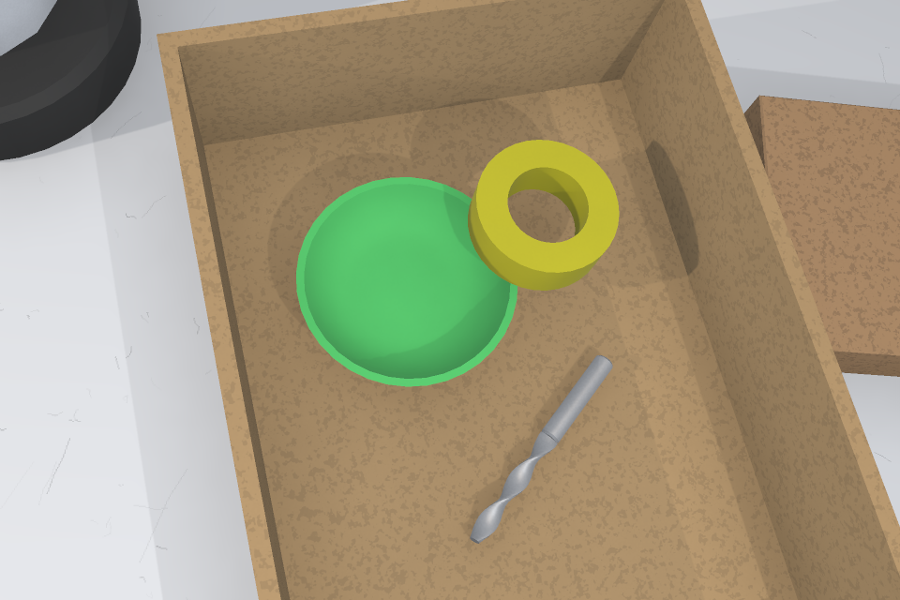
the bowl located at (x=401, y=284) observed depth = 14.7 inches
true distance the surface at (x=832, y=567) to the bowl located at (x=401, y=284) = 7.5 inches
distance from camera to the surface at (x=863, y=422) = 15.3 inches
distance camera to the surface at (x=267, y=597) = 10.5 inches
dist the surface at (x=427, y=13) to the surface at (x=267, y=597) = 8.1 inches
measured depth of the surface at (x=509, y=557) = 13.8 inches
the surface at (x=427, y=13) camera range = 13.3 inches
